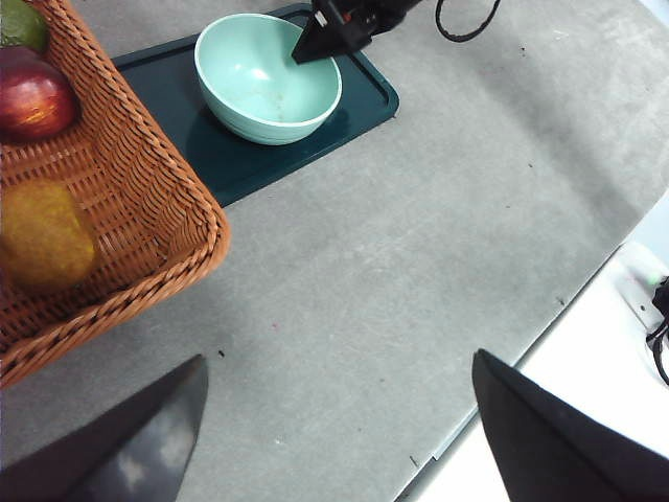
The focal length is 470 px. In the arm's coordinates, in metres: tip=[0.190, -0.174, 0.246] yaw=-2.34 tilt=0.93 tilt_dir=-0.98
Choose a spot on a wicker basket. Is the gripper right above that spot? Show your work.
Wicker basket: at (158, 199)
Going straight down, the gripper lands at: (250, 472)
Offset right in the picture ≈ -0.085 m
Offset up in the picture ≈ 0.165 m
Picture right, in the arm's axes = (cos(yaw), sin(yaw)) = (cos(-2.34), sin(-2.34)) = (-0.696, -0.718)
Picture up, in the arm's axes = (-sin(yaw), cos(yaw)) = (0.718, -0.696)
Move = offset right * picture right + offset up * picture up = -0.085 * (-0.696, -0.718) + 0.165 * (0.718, -0.696) = (0.178, -0.054) m
Target = tip + move = (0.190, -0.174) + (0.178, -0.054) = (0.368, -0.228) m
Length of the move = sqrt(0.178^2 + (-0.054)^2) = 0.186 m
Lined up (within 0.02 m)? 0.186 >= 0.02, so no
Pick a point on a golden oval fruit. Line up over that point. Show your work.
Golden oval fruit: at (41, 234)
Going straight down, the gripper lands at: (250, 472)
Offset right in the picture ≈ -0.139 m
Offset up in the picture ≈ 0.115 m
Picture right, in the arm's axes = (cos(yaw), sin(yaw)) = (cos(-2.34), sin(-2.34)) = (-0.696, -0.718)
Picture up, in the arm's axes = (-sin(yaw), cos(yaw)) = (0.718, -0.696)
Move = offset right * picture right + offset up * picture up = -0.139 * (-0.696, -0.718) + 0.115 * (0.718, -0.696) = (0.179, 0.020) m
Target = tip + move = (0.190, -0.174) + (0.179, 0.020) = (0.369, -0.154) m
Length of the move = sqrt(0.179^2 + 0.020^2) = 0.180 m
Lined up before moving (within 0.02 m)? 0.180 >= 0.02, so no
